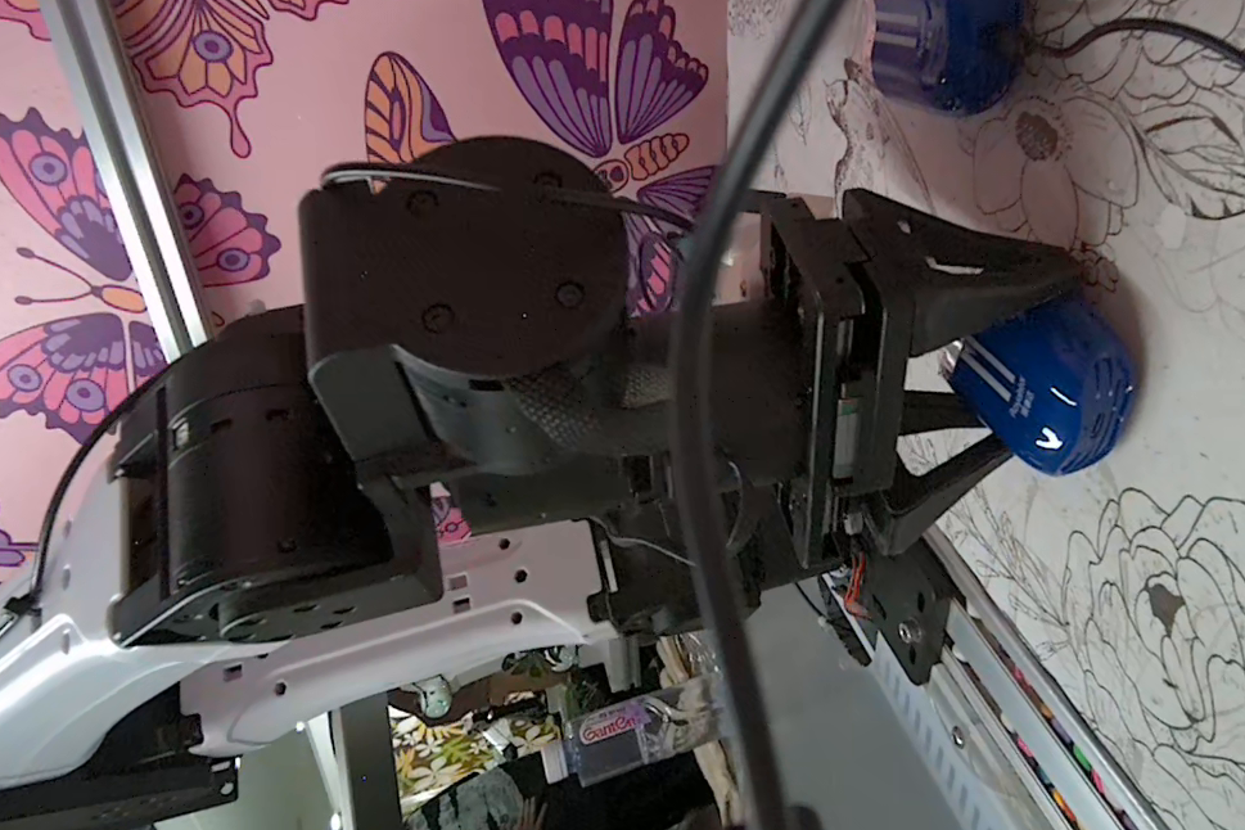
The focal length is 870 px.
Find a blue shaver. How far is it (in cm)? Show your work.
Location: (1043, 401)
Opposite edges: (995, 436), (1112, 326)
Apparent size = sqrt((1112 - 995)**2 + (436 - 326)**2) = 161 px
Real size ~ 5.0 cm
Depth = focal length * real size / apparent size = 870 * 5.0 / 161 = 27.0 cm
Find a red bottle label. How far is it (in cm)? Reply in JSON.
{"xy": [617, 721], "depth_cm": 82.0}
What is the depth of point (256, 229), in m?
0.63
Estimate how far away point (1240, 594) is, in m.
0.26
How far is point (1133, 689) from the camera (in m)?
0.31
